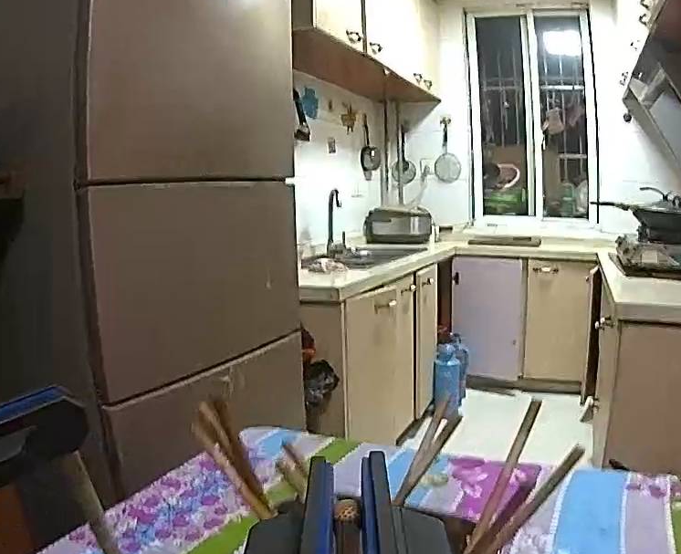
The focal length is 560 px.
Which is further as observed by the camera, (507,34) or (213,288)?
(507,34)

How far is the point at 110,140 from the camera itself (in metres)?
0.812

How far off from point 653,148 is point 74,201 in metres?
3.069

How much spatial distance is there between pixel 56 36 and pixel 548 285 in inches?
100.62

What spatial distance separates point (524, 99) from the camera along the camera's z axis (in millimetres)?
3275

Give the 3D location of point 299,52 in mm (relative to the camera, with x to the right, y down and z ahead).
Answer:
(-162, -907, 2140)

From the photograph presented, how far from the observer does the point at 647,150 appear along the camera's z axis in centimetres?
286.9

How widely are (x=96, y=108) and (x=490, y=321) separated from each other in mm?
2524

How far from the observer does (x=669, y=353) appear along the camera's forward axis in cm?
131.1

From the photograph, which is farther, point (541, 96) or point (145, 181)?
point (541, 96)

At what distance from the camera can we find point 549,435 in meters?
2.352

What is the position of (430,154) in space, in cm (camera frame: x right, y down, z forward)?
(55.5, -76.3, 341.5)

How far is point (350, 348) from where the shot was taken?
176.9 cm

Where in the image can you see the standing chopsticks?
(504,474)

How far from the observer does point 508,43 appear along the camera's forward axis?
3.232m

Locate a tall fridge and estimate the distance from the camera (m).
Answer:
(182, 140), 0.943 m

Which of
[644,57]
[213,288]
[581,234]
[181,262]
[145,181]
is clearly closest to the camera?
[145,181]

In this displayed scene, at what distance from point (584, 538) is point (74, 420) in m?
0.527

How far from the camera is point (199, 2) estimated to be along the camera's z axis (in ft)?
3.087
